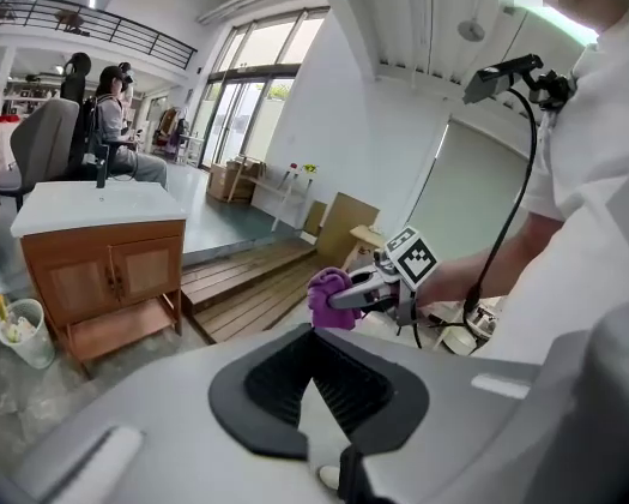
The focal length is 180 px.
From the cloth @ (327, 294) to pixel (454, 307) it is 8.9ft.
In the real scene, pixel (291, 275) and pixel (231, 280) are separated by 2.4ft, point to point.
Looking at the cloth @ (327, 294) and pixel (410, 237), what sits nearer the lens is pixel (410, 237).
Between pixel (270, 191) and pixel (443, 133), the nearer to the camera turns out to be pixel (443, 133).
